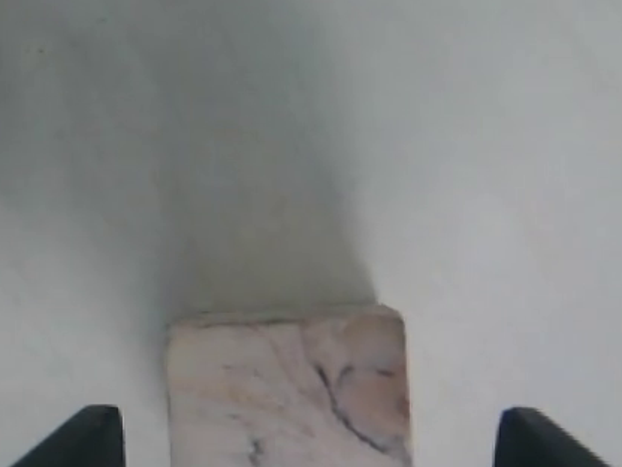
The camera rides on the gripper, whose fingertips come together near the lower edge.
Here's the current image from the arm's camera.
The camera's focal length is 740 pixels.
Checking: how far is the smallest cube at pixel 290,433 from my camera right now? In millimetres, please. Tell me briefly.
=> Somewhere near 120mm.
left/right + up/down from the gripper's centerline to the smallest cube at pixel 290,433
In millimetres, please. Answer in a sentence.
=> You'd go 2mm to the left and 3mm up.
